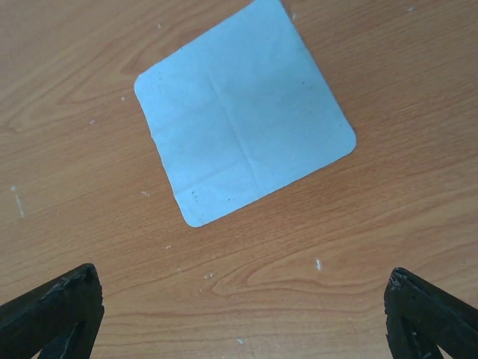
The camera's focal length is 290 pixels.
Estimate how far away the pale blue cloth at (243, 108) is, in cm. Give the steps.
Real span ≈ 13.4 cm
Edge pixels: (160, 155), (317, 68)
Apparent span = √((317 − 160)² + (155 − 68)²) = 179 px
Depth = focal length × real span ÷ apparent span = 290 × 13.4 ÷ 179 = 21.7 cm
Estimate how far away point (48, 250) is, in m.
0.250
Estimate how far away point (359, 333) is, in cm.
17.9
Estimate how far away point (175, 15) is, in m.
0.244
